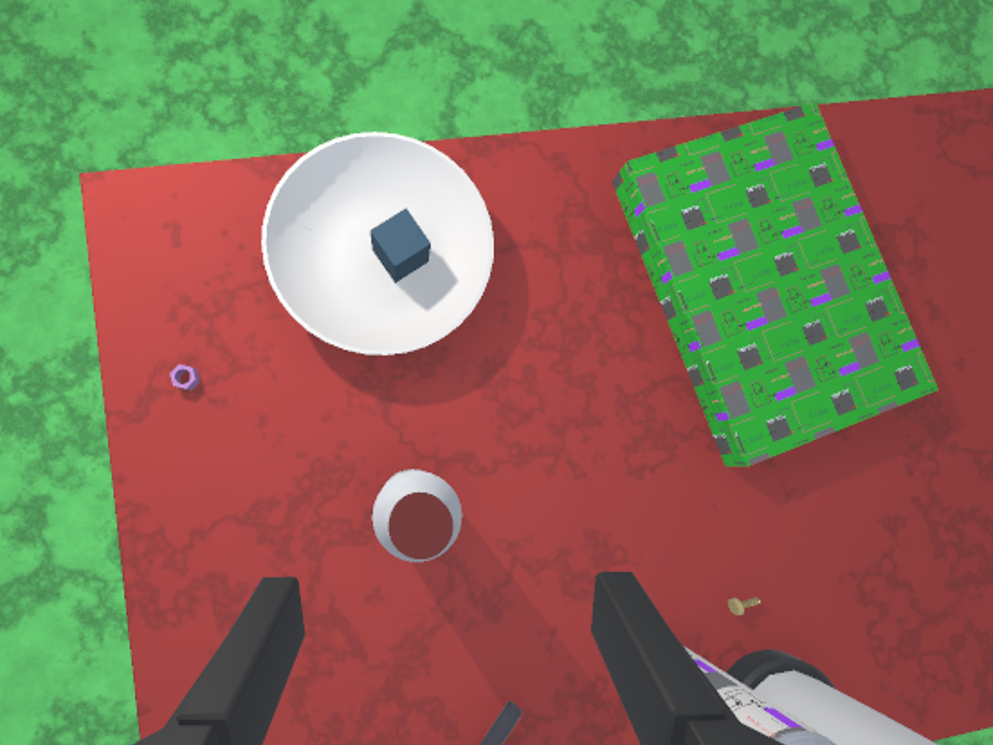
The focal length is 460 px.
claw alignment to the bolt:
right by 22.6 centimetres and down by 16.5 centimetres
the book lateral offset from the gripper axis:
right by 25.4 centimetres
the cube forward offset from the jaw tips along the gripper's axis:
26.5 centimetres
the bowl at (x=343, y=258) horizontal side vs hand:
left
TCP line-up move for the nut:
left by 19.1 centimetres and up by 0.6 centimetres
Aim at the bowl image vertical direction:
up
